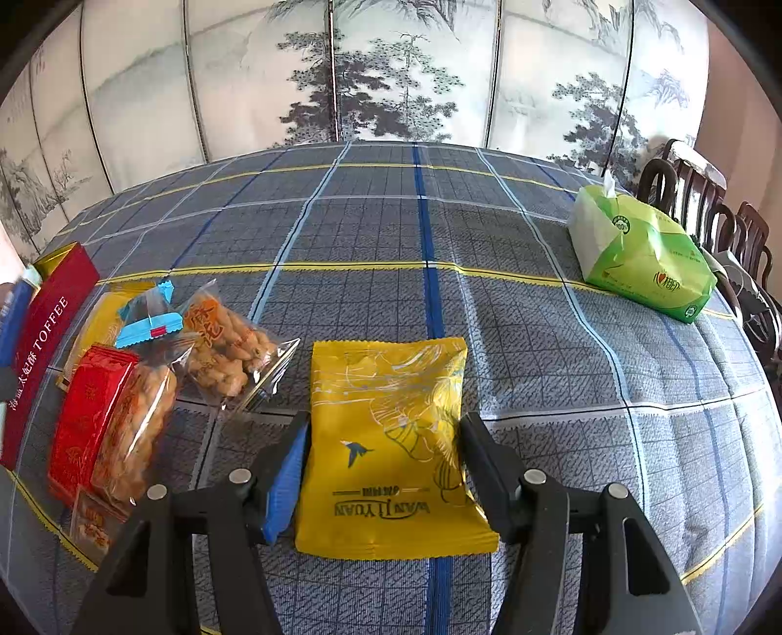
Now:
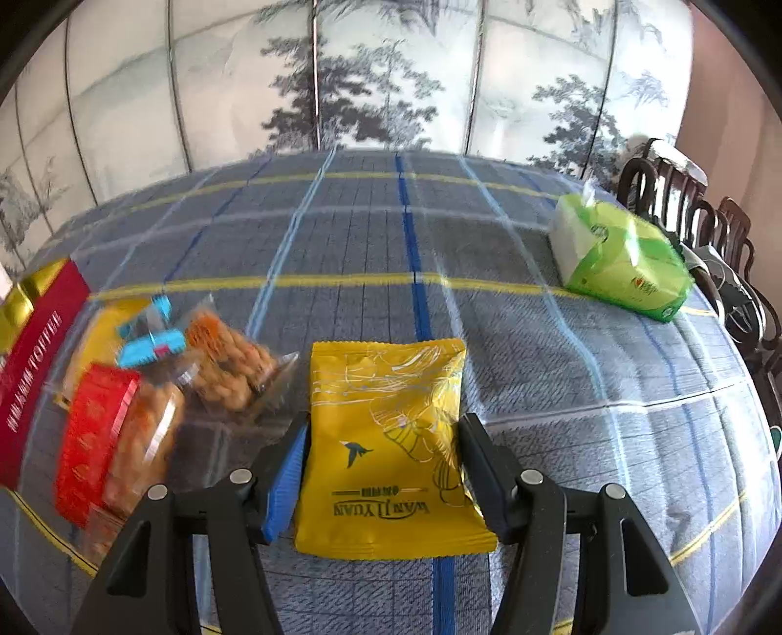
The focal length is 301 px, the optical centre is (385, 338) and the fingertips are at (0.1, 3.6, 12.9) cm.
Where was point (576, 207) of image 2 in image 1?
[597, 197]
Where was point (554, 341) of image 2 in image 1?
[574, 334]
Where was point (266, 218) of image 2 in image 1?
[277, 206]
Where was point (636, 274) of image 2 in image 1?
[659, 268]
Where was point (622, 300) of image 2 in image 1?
[644, 297]
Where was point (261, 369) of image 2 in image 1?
[258, 353]
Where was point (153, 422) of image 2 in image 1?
[144, 405]
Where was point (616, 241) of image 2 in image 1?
[638, 234]
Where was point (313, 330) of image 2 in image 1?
[317, 316]
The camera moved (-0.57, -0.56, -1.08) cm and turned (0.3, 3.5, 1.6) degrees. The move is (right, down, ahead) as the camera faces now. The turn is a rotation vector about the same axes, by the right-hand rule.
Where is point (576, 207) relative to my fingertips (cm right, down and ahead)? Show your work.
Same point in image 1: (597, 197)
Lens distortion: too large to triangulate
Depth by eye: about 19.1 cm
Right of the camera: about 15.6 cm
Down from the camera: about -10.6 cm
From the fingertips = (right, down, depth) - fingertips = (15.6, -10.6, 19.1) - (0.1, 3.6, 12.9) = (15.5, -14.2, 6.2) cm
If I closed now, would that point be between the fingertips? no
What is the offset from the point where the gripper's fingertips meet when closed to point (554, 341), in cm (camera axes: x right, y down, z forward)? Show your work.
Same point in image 1: (574, 334)
Lens distortion: noticeable, but triangulation still works here
With the camera's turn undone = (574, 334) rotated by (-0.3, -3.5, -1.6) degrees = (549, 331)
Disparity in y = 331 - 341 = -10 px
Pixels from centre = 331 - 338 = -7 px
Depth = (focal length * move down - pixels from centre * move ahead) / disparity = (301 * (-0.56) - (-7) * (-1.08)) / (-10) = (-168.56 - 7.56) / (-10) = -176.12 / (-10) = 17.6 cm
Right of the camera: about 11.1 cm
Down from the camera: about 0.2 cm
From the fingertips = (right, down, depth) - fingertips = (11.1, 0.2, 17.6) - (0.1, 3.6, 12.9) = (11.0, -3.4, 4.7) cm
If I closed now, would that point be between the fingertips? no
